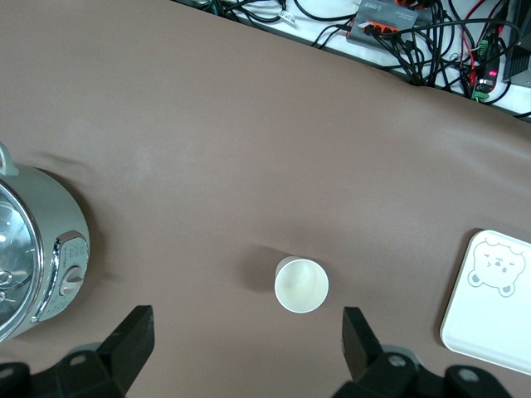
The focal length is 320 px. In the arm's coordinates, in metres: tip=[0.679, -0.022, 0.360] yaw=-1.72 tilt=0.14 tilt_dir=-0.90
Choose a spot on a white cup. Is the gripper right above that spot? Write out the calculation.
White cup: pixel (301, 279)
Where the gripper would land: (242, 243)
Error right in the image ≈ 0.097 m
Error up in the image ≈ -0.063 m
Image right, in the arm's axes = (cos(yaw), sin(yaw)) = (cos(-1.72), sin(-1.72)) = (-0.149, -0.989)
Image up, in the arm's axes = (-sin(yaw), cos(yaw)) = (0.989, -0.149)
Move = error right × image right + error up × image up = 0.097 × (-0.149, -0.989) + (-0.063) × (0.989, -0.149) = (-0.077, -0.087) m
New position = tip + move = (0.679, -0.022) + (-0.077, -0.087) = (0.602, -0.109) m
Length of the move = √((-0.077)² + (-0.087)²) = 0.116 m
Lined up (within 0.02 m)? 0.116 ≥ 0.02, so no
